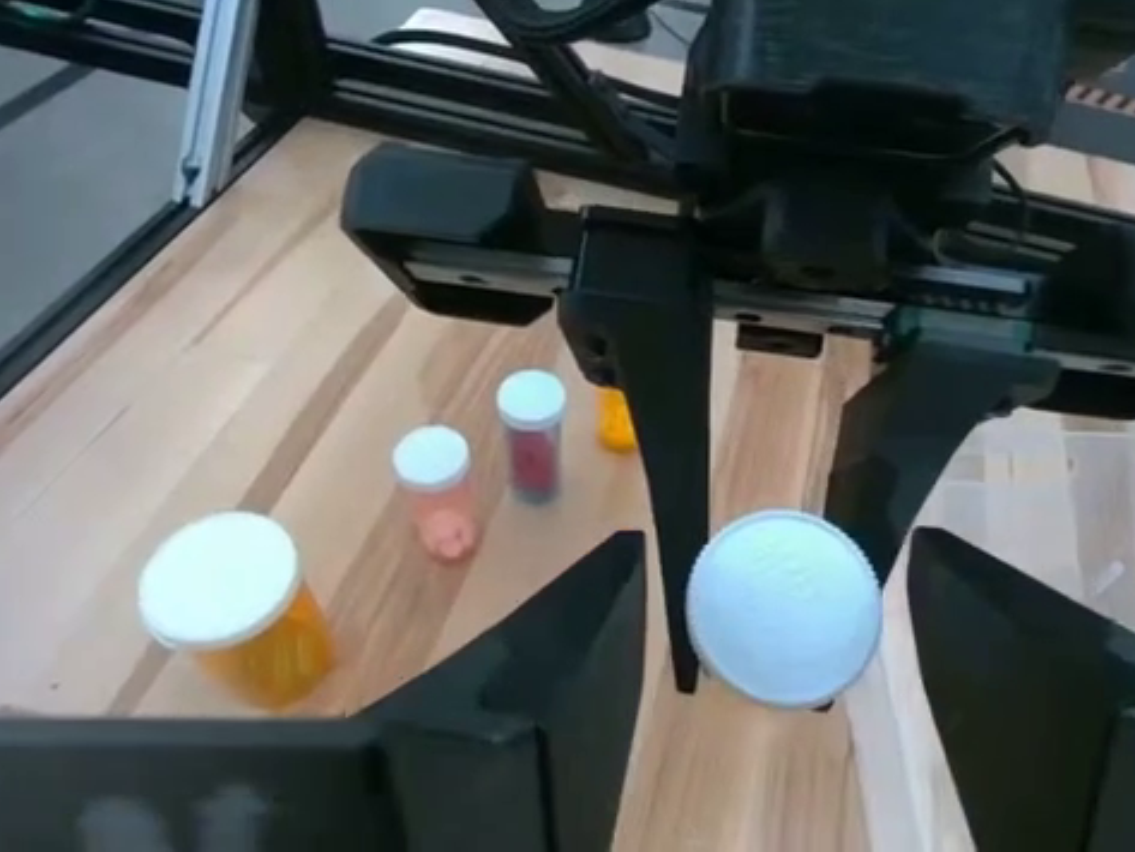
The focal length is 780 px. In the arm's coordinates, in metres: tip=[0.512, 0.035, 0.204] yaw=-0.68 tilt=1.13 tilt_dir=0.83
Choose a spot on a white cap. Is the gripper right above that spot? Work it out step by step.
White cap: at (785, 608)
Where the gripper would land: (750, 557)
Gap right in the picture ≈ 0.004 m
Gap up in the picture ≈ -0.008 m
Picture right, in the arm's axes = (cos(yaw), sin(yaw)) = (cos(-0.68), sin(-0.68)) = (0.778, -0.629)
Picture up, in the arm's axes = (-sin(yaw), cos(yaw)) = (0.629, 0.778)
Move = gap right * picture right + gap up * picture up = 0.004 * (0.778, -0.629) + (-0.008) * (0.629, 0.778) = (-0.002, -0.009) m
Target = tip + move = (0.512, 0.035) + (-0.002, -0.009) = (0.510, 0.026) m
Length of the move = sqrt((-0.002)^2 + (-0.009)^2) = 0.009 m
Lined up (within 0.02 m)? 0.009 < 0.02, so yes
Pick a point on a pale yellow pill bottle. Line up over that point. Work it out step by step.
Pale yellow pill bottle: at (231, 613)
Where the gripper would land: (750, 557)
Gap right in the picture ≈ -0.128 m
Gap up in the picture ≈ 0.058 m (measured in the arm's xy plane; from this camera angle, the point appears below the landing spot)
Picture right, in the arm's axes = (cos(yaw), sin(yaw)) = (cos(-0.68), sin(-0.68)) = (0.778, -0.629)
Picture up, in the arm's axes = (-sin(yaw), cos(yaw)) = (0.629, 0.778)
Move = gap right * picture right + gap up * picture up = -0.128 * (0.778, -0.629) + 0.058 * (0.629, 0.778) = (-0.063, 0.126) m
Target = tip + move = (0.512, 0.035) + (-0.063, 0.126) = (0.449, 0.161) m
Length of the move = sqrt((-0.063)^2 + 0.126^2) = 0.141 m
Lined up already (within 0.02 m)? 0.141 >= 0.02, so no
